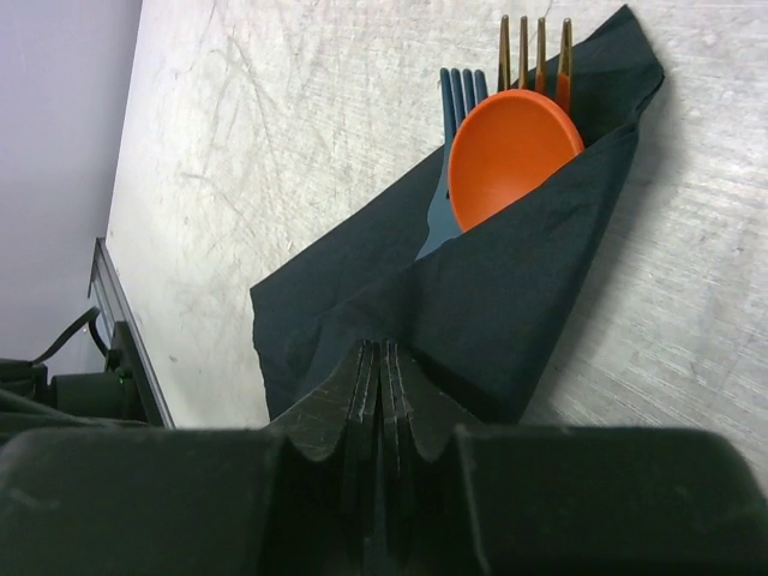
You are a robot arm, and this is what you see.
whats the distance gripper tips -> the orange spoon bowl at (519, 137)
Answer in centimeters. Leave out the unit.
7.4
